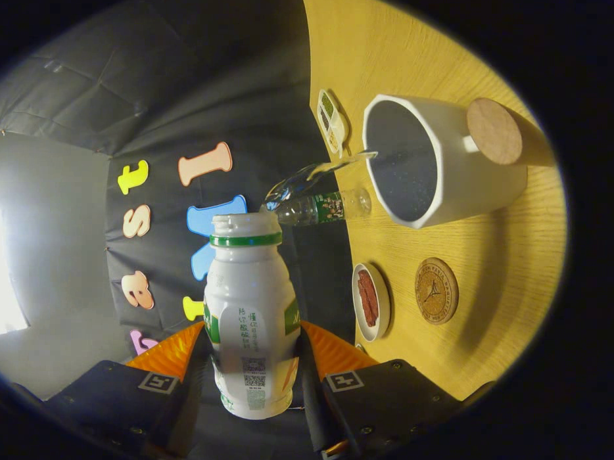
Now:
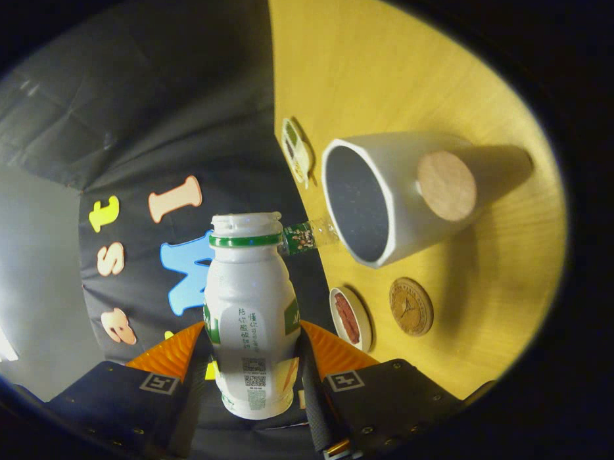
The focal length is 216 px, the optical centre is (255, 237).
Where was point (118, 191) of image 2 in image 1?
[148, 156]
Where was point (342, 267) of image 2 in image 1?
[369, 243]
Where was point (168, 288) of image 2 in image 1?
[192, 251]
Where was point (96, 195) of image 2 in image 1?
[126, 159]
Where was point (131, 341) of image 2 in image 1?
[149, 305]
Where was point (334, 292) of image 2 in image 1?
[358, 269]
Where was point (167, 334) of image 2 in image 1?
[184, 302]
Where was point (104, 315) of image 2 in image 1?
[124, 278]
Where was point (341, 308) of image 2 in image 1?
[363, 286]
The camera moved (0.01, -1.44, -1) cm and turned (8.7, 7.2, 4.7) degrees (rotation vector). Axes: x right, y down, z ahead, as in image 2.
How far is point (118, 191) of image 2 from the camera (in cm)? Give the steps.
Same point in image 1: (148, 156)
Lens distortion: too large to triangulate
Depth ~ 100.1 cm
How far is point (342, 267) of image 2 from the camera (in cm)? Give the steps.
Same point in image 1: (369, 243)
Lens distortion: too large to triangulate
Depth ~ 43.9 cm
